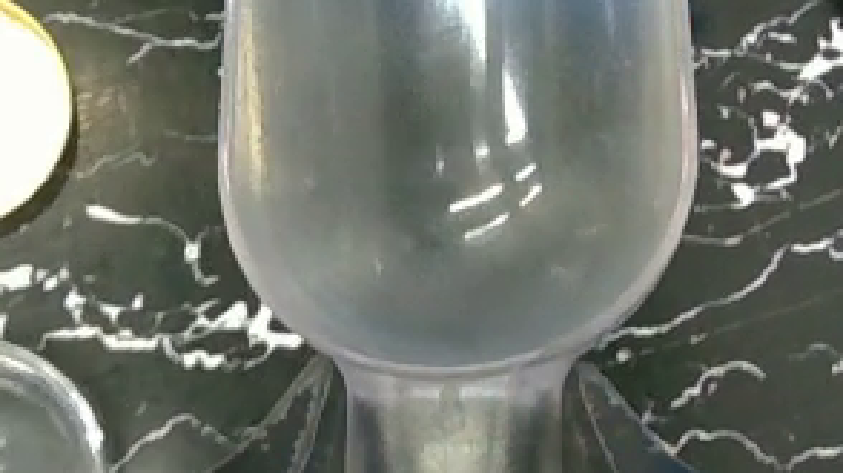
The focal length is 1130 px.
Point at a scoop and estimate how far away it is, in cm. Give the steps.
Position in the image: (454, 159)
Opposite edges: (233, 245), (675, 245)
Span in pixels = 675 - 233 = 442 px
Actual span: about 5.3 cm
Depth = focal length * actual span / span in pixels = 1130 * 5.3 / 442 = 13.5 cm
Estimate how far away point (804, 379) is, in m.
0.443
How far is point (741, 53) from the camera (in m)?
0.459
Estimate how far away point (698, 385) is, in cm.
43.3
